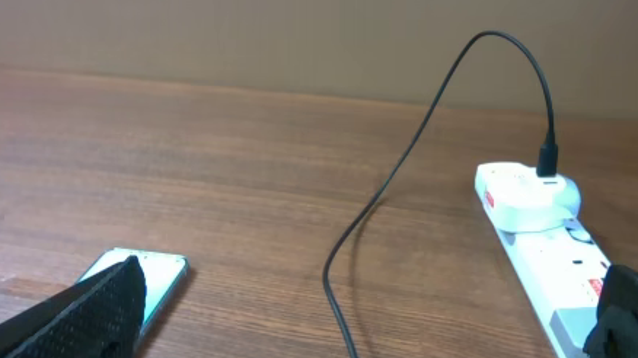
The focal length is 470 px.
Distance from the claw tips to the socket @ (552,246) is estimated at 0.287 m.
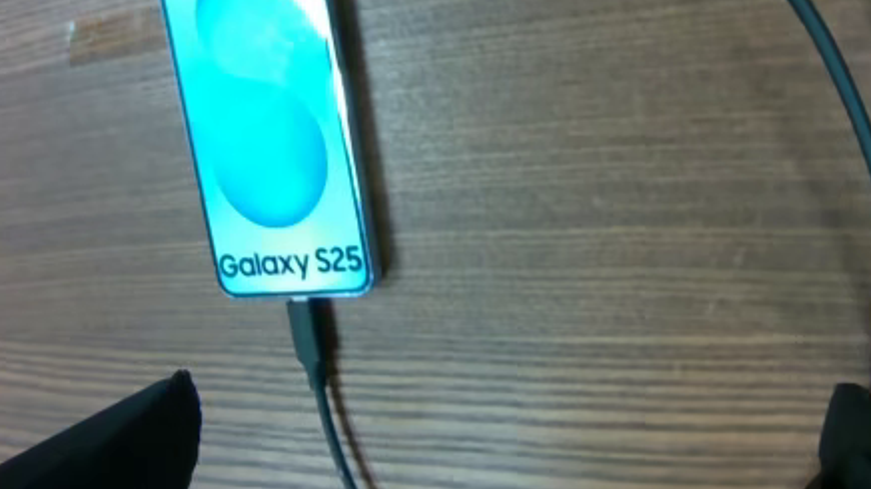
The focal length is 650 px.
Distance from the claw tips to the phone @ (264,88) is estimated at 0.165 m.
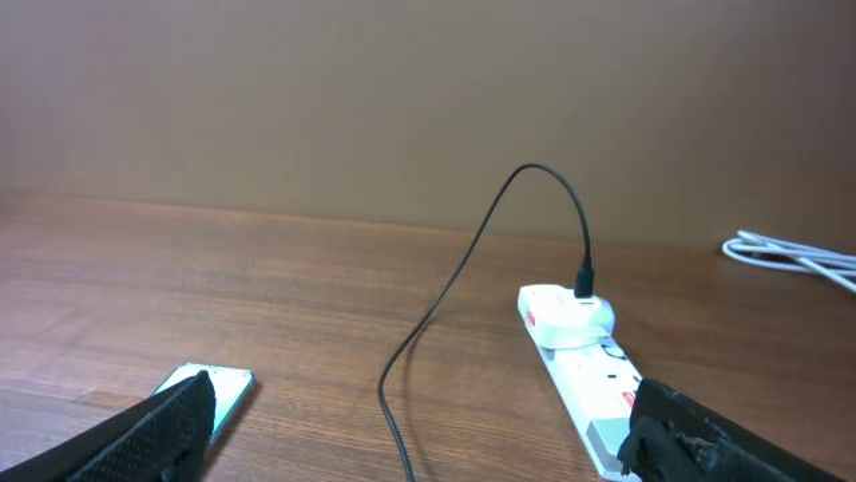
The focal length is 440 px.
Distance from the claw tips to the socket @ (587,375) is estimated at 0.276 m.
